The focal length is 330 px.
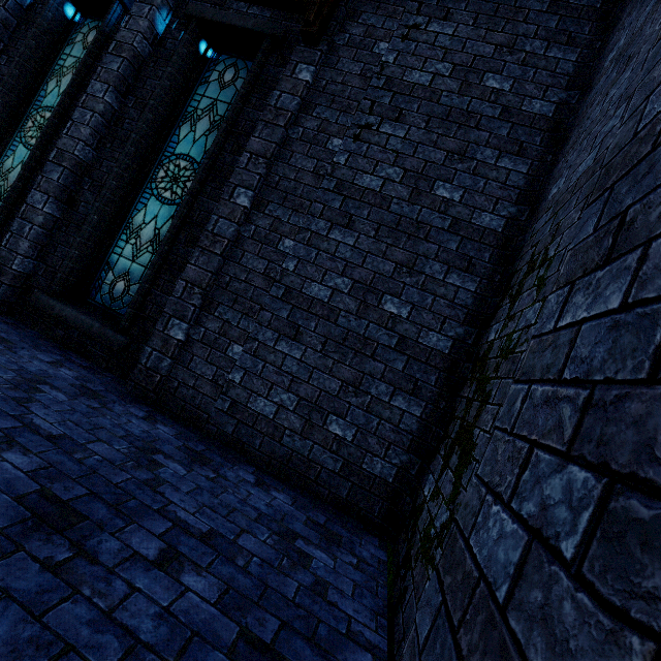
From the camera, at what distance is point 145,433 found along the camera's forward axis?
3.39m

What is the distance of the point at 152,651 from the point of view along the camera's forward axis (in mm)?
1467

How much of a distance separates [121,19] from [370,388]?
7.42 m

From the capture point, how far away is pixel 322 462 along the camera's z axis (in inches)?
149

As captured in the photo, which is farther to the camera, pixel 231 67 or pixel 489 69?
pixel 231 67

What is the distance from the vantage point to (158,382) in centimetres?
420

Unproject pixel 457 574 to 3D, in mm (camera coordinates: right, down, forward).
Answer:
(391, 755, 1021)

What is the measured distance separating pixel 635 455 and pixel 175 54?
7088mm

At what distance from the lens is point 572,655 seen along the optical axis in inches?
20.4

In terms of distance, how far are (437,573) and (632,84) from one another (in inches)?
133

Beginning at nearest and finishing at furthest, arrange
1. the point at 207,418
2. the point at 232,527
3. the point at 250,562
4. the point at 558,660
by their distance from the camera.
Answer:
the point at 558,660 → the point at 250,562 → the point at 232,527 → the point at 207,418

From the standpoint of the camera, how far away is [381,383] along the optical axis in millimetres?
3801

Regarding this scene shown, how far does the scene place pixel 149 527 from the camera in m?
2.17

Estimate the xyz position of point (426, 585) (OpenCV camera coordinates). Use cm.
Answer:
(60, 159, 206)

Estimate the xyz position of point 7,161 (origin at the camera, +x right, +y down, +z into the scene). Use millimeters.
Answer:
(-5753, -3010, 5891)

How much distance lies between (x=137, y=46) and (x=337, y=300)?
5243mm

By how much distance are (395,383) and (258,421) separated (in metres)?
1.69

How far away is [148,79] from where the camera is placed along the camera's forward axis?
5.33 metres

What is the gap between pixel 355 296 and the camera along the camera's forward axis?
13.1ft

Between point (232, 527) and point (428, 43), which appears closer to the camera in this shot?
point (232, 527)

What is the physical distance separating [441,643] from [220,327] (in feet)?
12.6

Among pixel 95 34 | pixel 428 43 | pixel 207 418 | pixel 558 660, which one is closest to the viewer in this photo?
pixel 558 660

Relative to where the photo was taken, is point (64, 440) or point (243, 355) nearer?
point (64, 440)
